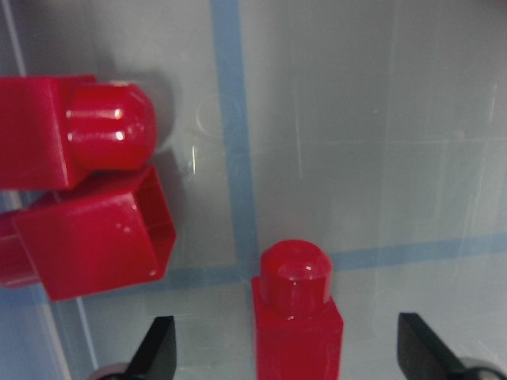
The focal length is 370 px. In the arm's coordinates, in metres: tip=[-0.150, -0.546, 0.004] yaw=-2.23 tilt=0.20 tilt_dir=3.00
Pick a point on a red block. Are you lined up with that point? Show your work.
Red block: at (298, 313)
Going straight down, the gripper lands at: (284, 323)
Error right in the picture ≈ 0.000 m
Error up in the picture ≈ 0.021 m
Picture right, in the arm's axes = (cos(yaw), sin(yaw)) = (cos(-2.23), sin(-2.23)) = (-0.612, -0.790)
Picture up, in the arm's axes = (-sin(yaw), cos(yaw)) = (0.790, -0.612)
Move = error right × picture right + error up × picture up = 0.000 × (-0.612, -0.790) + 0.021 × (0.790, -0.612) = (0.017, -0.013) m
Target = tip + move = (-0.150, -0.546) + (0.017, -0.013) = (-0.133, -0.559) m
Length of the move = √(0.017² + (-0.013)²) = 0.021 m
Lined up (within 0.02 m)? 0.021 ≥ 0.02, so no
